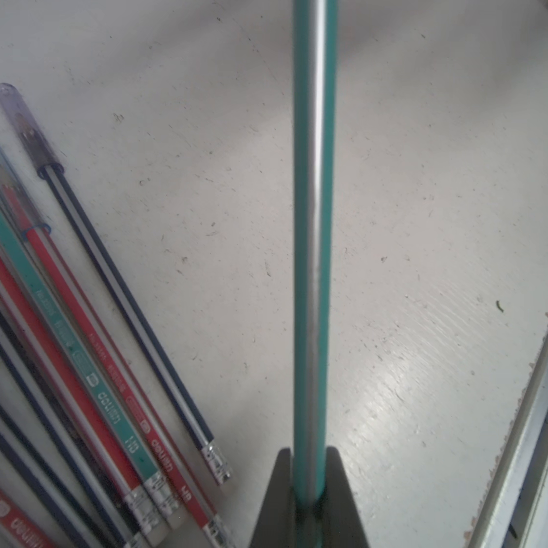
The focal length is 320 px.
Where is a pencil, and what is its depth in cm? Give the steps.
Position in the image: (49, 167)
Opposite edges: (0, 83), (229, 480)
Size in pixels = sqrt((229 - 0)^2 + (480 - 83)^2) = 458 px
True size: about 20.3 cm
Depth = focal length * true size / size in pixels = 320 * 20.3 / 458 = 14.2 cm
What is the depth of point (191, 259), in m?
0.153
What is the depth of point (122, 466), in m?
0.120
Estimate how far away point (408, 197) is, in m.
0.196
